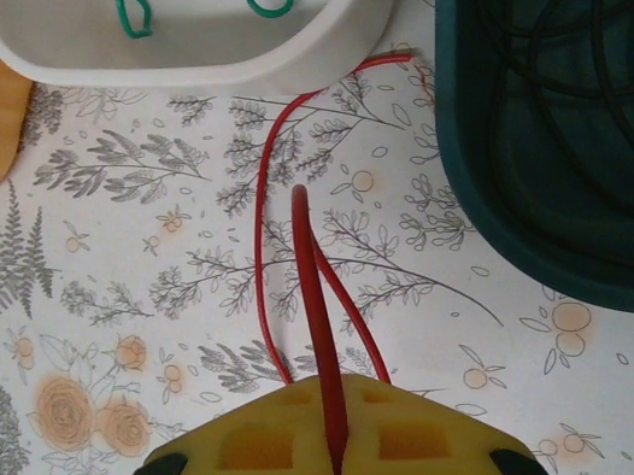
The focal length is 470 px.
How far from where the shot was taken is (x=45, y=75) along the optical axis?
0.165 m

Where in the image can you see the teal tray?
(509,209)

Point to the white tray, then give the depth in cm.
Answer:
(183,58), 21.9 cm

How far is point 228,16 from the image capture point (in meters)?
0.210

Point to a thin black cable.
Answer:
(598,35)

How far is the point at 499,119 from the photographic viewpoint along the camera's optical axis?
0.556 feet

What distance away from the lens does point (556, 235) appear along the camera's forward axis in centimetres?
16.5

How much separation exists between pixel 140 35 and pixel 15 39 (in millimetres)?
59

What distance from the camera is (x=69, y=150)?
249 mm

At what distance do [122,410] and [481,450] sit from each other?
22.4 centimetres

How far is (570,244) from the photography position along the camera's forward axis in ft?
0.535

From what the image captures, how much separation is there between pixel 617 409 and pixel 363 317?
3.83 inches

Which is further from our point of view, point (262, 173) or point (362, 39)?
point (262, 173)

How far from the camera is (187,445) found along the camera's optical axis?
0.067 m

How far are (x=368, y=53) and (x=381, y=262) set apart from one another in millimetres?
86

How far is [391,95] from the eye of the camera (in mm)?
189

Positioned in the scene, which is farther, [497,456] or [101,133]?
[101,133]

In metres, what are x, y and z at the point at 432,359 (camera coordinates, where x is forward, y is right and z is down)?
(0.187, 0.046, 0.048)

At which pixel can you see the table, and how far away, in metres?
(123, 233), 0.238 metres

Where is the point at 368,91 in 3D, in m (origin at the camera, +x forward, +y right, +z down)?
(0.192, 0.021, -0.061)
